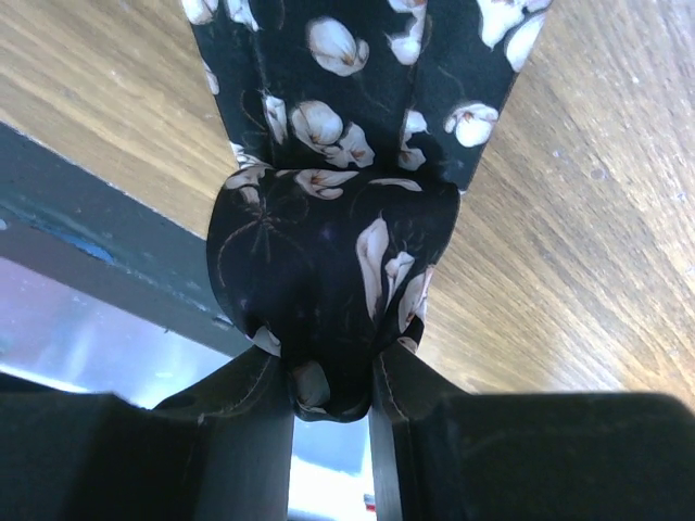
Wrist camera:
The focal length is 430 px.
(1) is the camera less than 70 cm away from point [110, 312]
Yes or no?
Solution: Yes
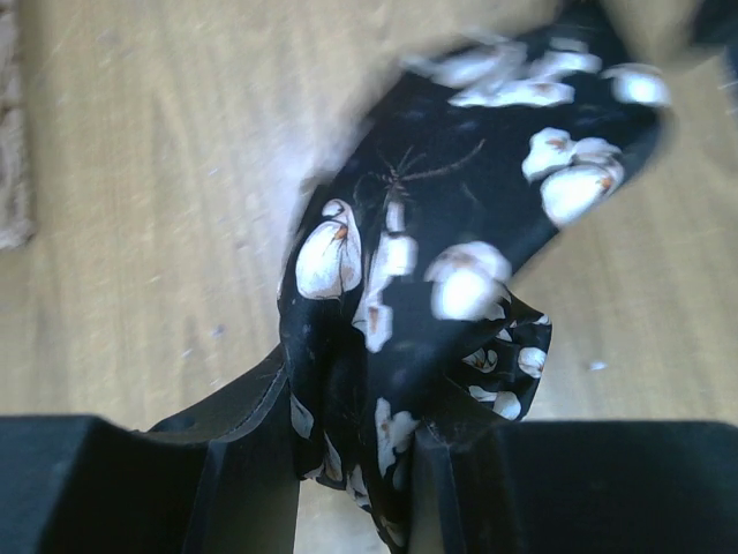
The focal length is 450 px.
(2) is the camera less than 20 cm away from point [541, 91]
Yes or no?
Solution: Yes
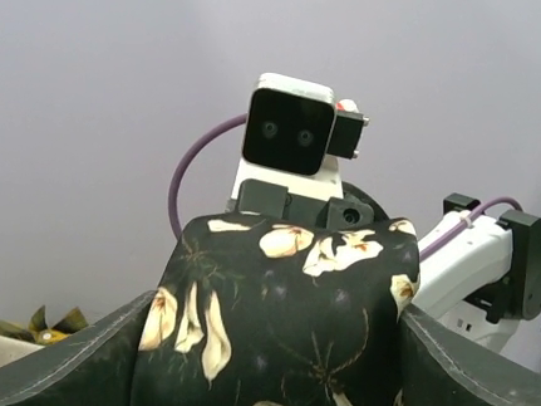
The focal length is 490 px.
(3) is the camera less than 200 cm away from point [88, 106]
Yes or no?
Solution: Yes
